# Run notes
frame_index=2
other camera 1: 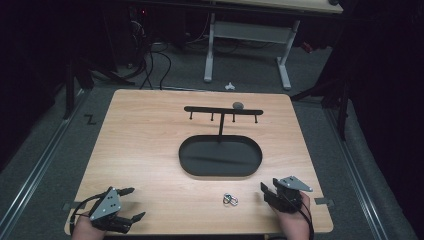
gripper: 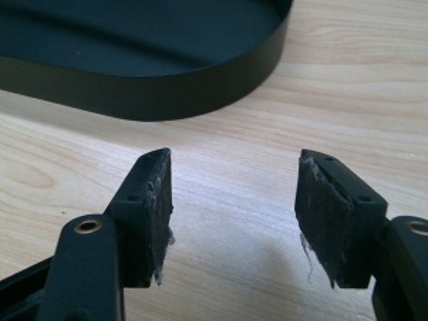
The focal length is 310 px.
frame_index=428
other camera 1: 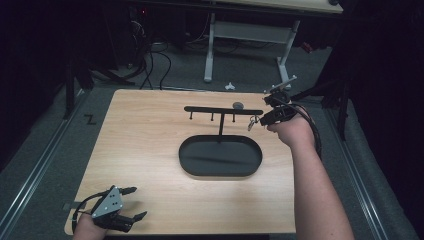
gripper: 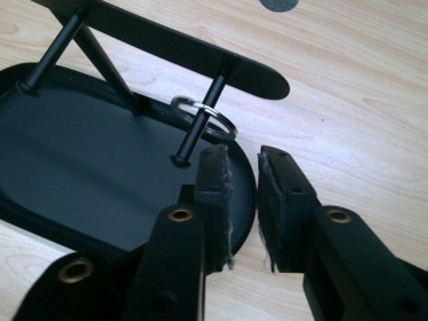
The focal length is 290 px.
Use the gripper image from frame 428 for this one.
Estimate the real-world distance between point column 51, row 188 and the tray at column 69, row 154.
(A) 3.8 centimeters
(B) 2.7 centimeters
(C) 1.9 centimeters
(A)

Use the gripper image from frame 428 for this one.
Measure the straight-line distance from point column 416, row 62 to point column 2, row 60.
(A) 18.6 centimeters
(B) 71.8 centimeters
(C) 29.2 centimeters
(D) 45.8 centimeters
(D)

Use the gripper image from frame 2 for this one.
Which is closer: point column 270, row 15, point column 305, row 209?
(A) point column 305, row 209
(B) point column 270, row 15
(A)

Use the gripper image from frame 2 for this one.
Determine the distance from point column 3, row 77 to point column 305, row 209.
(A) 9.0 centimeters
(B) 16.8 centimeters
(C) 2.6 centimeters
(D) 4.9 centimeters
(B)

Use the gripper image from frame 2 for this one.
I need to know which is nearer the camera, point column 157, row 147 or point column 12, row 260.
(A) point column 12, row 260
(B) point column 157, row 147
(A)

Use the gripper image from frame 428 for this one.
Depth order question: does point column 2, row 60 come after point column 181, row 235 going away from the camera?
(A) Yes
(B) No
(A)

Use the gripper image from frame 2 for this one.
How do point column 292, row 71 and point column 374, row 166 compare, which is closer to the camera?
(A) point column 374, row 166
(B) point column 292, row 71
(A)

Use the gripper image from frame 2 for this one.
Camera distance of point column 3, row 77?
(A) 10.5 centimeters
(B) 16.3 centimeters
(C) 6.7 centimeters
(B)

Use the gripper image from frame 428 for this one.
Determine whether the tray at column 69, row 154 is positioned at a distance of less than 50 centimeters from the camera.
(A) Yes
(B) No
(A)

